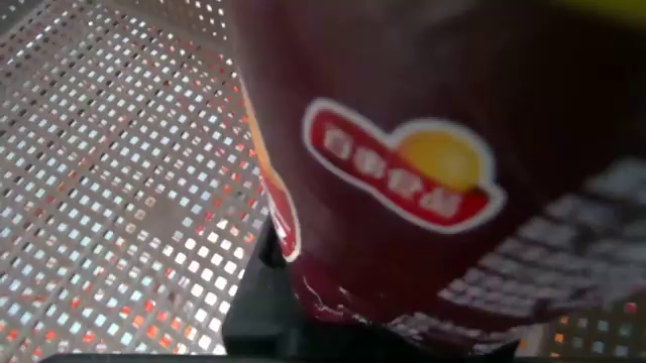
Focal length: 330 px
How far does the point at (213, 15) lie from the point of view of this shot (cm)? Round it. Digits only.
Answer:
30
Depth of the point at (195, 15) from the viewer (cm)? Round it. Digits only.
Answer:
31
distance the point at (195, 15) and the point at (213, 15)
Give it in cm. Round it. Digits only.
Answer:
2
